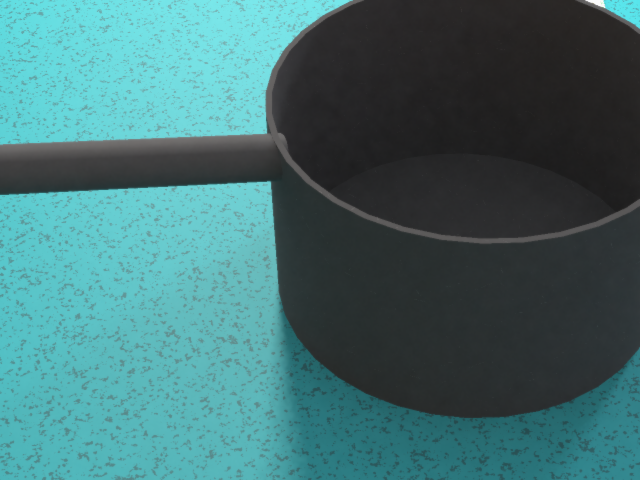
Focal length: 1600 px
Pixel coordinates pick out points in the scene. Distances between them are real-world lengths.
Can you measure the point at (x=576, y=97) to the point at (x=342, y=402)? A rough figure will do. ~21 centimeters
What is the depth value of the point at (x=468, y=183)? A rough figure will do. ~87 centimeters
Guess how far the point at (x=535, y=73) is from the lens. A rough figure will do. ~85 centimeters
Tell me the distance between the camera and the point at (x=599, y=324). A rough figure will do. ~73 centimeters
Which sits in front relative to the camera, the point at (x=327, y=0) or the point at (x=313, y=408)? the point at (x=313, y=408)
